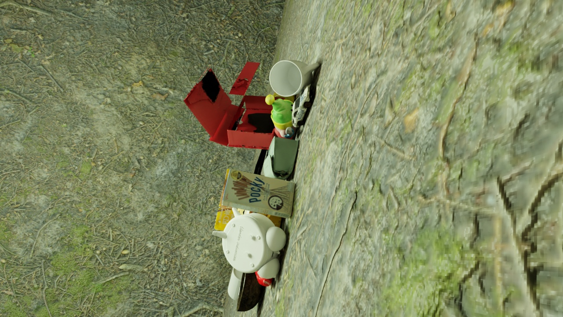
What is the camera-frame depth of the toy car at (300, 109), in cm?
93.1
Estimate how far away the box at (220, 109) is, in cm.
115.8
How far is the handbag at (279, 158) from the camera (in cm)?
101.0
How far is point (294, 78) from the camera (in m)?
0.90
